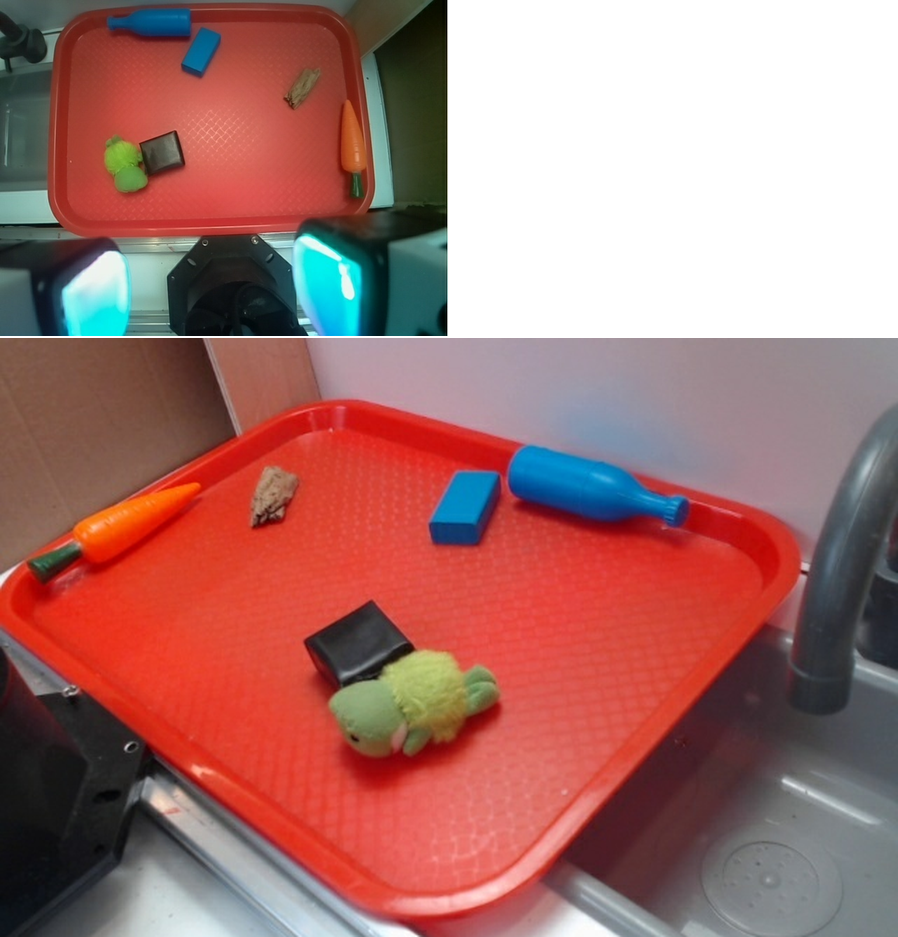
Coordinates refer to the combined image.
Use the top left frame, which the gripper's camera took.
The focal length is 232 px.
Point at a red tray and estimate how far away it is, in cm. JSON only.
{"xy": [245, 210], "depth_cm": 30.4}
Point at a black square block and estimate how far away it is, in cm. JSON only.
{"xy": [162, 151], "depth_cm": 29.4}
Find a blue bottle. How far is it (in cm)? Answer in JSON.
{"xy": [151, 21], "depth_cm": 29.7}
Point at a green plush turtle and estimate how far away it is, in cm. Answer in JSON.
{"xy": [122, 164], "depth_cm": 28.5}
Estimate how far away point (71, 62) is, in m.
0.316
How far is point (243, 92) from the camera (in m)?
0.318
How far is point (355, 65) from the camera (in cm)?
30.6
